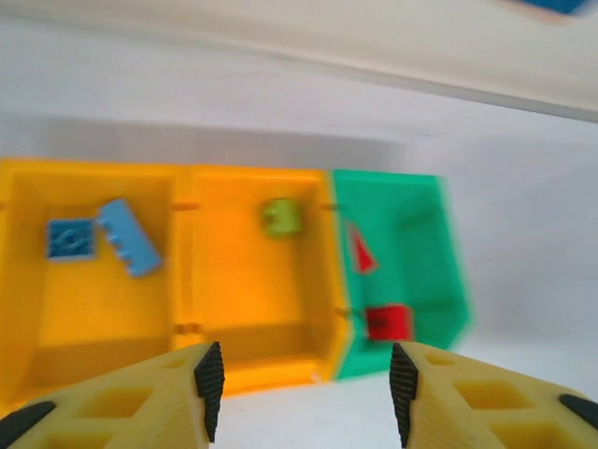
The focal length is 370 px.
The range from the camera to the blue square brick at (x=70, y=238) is 0.292 m.
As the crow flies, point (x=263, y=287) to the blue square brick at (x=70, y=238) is 0.167 m.
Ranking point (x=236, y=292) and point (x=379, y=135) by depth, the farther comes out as point (x=379, y=135).
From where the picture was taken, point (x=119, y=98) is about 0.362 m away.
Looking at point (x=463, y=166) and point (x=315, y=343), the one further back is point (x=463, y=166).
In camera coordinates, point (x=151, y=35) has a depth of 0.394 m.
